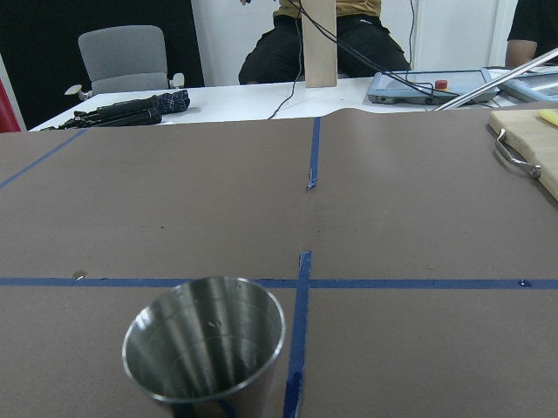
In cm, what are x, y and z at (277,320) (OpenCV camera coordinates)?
(-0.1, 3.6, 13.2)

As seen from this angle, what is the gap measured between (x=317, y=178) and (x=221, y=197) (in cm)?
11.2

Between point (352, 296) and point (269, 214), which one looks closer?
point (352, 296)

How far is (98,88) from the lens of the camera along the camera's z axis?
2173 mm

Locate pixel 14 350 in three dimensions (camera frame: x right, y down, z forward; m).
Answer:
(-0.182, 0.096, 0.277)

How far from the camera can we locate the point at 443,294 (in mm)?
287

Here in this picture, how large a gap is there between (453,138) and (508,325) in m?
0.327

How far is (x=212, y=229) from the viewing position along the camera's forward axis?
38.8 centimetres

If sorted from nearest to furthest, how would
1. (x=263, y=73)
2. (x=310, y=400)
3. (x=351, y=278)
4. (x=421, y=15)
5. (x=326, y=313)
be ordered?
1. (x=310, y=400)
2. (x=326, y=313)
3. (x=351, y=278)
4. (x=263, y=73)
5. (x=421, y=15)

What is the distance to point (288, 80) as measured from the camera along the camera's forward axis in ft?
4.560

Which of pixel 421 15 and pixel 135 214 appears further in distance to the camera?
pixel 421 15

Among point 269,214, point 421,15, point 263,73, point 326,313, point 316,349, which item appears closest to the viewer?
point 316,349

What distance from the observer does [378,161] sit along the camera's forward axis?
48.5 centimetres

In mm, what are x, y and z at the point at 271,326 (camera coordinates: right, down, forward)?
(-3, 39, 136)

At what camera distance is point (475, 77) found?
1.028 meters

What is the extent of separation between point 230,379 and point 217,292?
0.115 feet

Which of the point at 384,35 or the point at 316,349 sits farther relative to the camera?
the point at 384,35

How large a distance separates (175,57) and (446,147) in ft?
6.800

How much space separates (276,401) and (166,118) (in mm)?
950

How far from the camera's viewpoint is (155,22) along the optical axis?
2168mm

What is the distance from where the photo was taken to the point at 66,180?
519 mm

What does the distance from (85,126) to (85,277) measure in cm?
69.3

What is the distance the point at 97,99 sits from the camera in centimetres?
130.6
